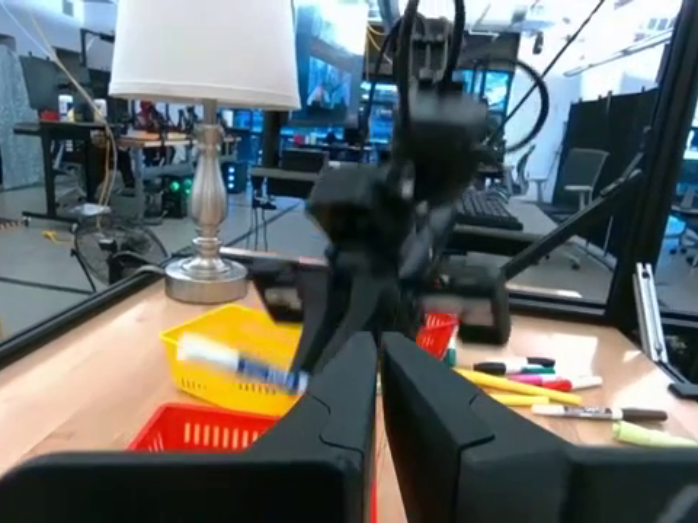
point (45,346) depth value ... 51 centimeters.
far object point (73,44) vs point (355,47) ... Point (73,44).
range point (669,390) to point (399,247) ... 47 centimeters.
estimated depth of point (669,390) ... 57 centimeters.
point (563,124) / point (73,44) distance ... 506 centimeters.
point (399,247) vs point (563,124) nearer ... Point (399,247).
